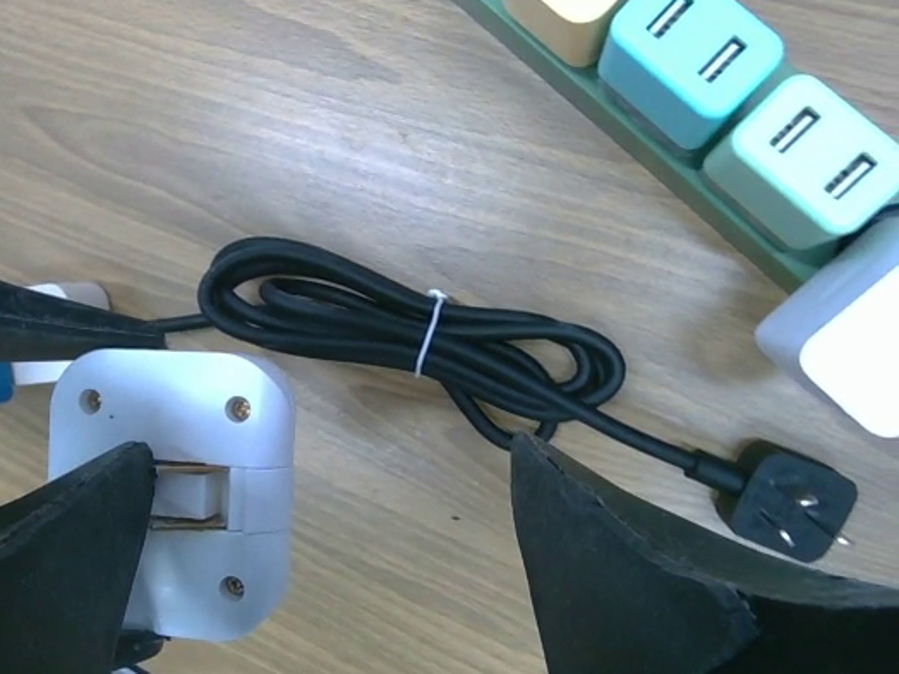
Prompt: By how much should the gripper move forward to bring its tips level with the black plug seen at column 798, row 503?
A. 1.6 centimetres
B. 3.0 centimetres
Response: B

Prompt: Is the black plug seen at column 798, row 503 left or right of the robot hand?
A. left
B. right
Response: B

